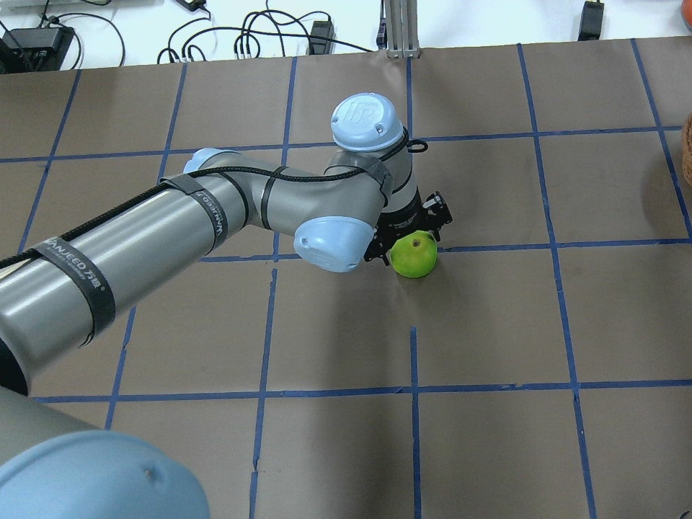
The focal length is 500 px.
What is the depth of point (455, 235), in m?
0.894
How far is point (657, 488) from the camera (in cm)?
71.4
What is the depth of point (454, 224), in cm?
90.3
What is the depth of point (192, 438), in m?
0.772
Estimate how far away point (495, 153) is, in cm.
95.4
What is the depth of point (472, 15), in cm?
121.9
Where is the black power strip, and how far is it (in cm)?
(321, 28), 119.6 cm
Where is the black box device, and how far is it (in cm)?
(24, 50), 122.6 cm
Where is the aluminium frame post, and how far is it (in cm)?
(401, 22), 98.6 cm
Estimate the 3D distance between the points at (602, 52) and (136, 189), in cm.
97.8
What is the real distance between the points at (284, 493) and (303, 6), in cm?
111.9
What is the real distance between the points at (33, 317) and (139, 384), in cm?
54.5
